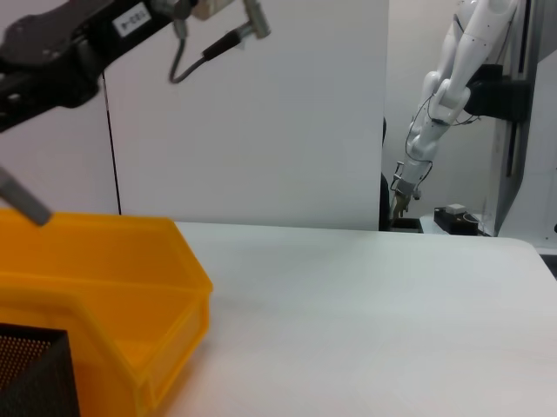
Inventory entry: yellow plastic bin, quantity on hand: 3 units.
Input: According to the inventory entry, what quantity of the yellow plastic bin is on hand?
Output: 3 units
Input: Kindly provide the distance between the pen holder located at (34, 373) and the yellow bin located at (104, 286). Report lengths in centimeters. A rough figure will do.
Output: around 20 cm
Input: Let me know the depth of the point at (177, 209). Report lengths in centimeters. A rough figure will do.
Output: around 82 cm
Input: What's the z-distance of the yellow bin located at (104, 286) from the camera? Report lengths in centimeters. A rough figure will do.
Output: around 48 cm
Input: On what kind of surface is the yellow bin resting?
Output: It is resting on a smooth white tabletop.
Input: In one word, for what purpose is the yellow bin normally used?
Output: Storage
Input: From the camera, how far is the point at (222, 165)? Report lengths in centimeters. A rough figure will do.
Output: around 79 cm
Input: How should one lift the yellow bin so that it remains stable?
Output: Grip opposite sides and keep it level.
